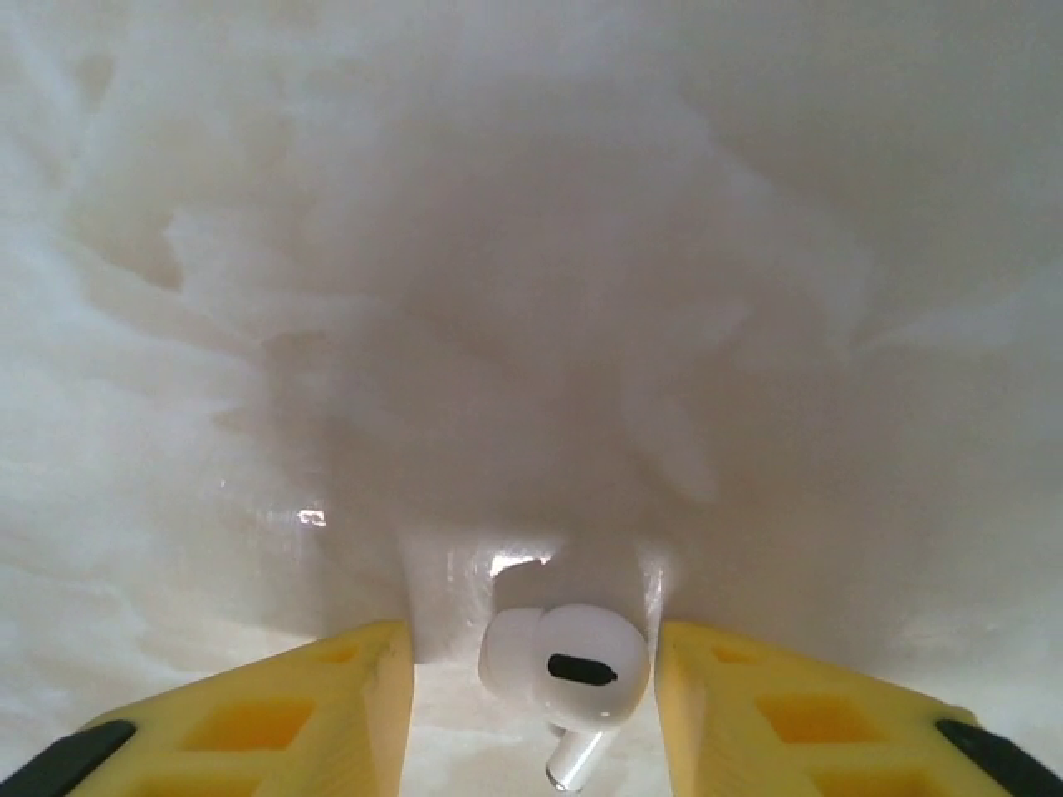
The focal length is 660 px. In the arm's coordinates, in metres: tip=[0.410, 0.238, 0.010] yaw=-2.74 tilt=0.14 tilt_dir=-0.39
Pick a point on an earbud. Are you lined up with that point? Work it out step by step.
Earbud: at (567, 663)
Spot straight below the gripper: (536, 652)
Offset right in the image ≈ 0.004 m
Offset up in the image ≈ 0.008 m
Image right, in the arm's axes = (cos(yaw), sin(yaw)) = (cos(-2.74), sin(-2.74)) = (-0.920, -0.391)
Image up, in the arm's axes = (-sin(yaw), cos(yaw)) = (0.391, -0.920)
Move = offset right · image right + offset up · image up = 0.004 · (-0.920, -0.391) + 0.008 · (0.391, -0.920) = (-0.001, -0.009) m
Goal = tip + move = (0.410, 0.238) + (-0.001, -0.009) = (0.409, 0.229) m
Length of the move = √((-0.001)² + (-0.009)²) = 0.009 m
Lined up (within 0.02 m)? 0.009 < 0.02, so yes
